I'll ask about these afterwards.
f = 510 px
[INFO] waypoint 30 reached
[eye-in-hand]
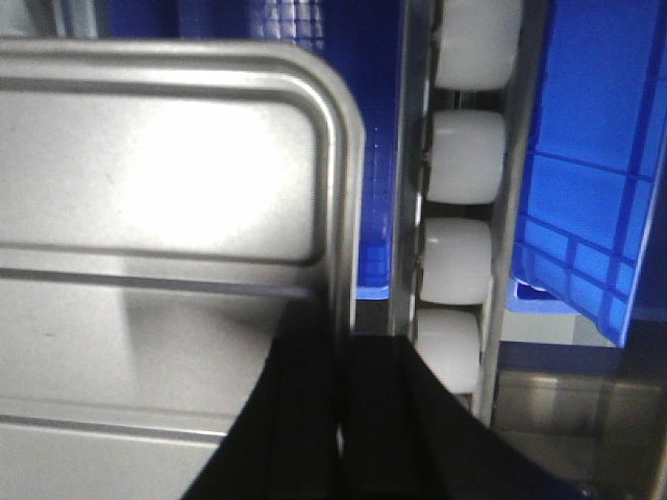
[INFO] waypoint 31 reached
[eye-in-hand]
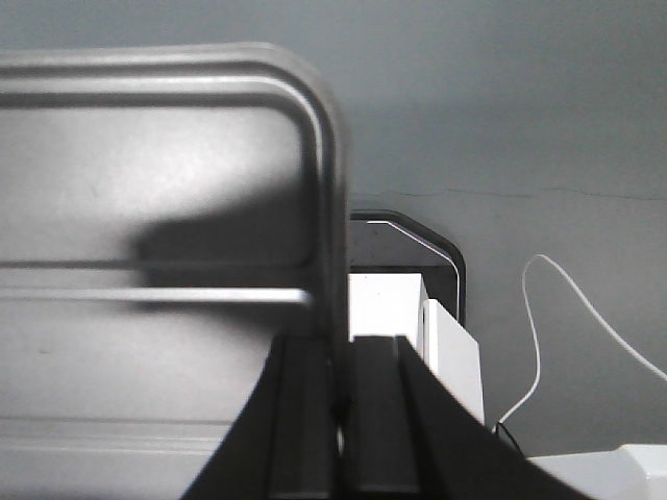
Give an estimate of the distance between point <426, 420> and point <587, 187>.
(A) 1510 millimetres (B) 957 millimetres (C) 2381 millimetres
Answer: B
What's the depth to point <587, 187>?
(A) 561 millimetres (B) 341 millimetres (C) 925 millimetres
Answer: C
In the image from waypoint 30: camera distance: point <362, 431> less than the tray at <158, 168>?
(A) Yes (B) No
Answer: A
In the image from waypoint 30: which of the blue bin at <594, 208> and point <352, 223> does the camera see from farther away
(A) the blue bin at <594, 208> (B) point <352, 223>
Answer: A
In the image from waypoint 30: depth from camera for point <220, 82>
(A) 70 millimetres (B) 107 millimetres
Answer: B
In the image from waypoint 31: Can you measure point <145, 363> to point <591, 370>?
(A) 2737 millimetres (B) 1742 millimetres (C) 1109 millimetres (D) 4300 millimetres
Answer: C
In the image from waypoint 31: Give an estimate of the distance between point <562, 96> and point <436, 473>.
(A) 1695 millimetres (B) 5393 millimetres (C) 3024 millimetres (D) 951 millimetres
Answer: D
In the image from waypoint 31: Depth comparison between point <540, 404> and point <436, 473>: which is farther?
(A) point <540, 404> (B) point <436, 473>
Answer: A
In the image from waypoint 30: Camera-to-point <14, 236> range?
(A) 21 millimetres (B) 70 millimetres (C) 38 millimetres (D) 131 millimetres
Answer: D
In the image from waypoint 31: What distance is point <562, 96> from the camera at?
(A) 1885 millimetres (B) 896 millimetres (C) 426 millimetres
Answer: B
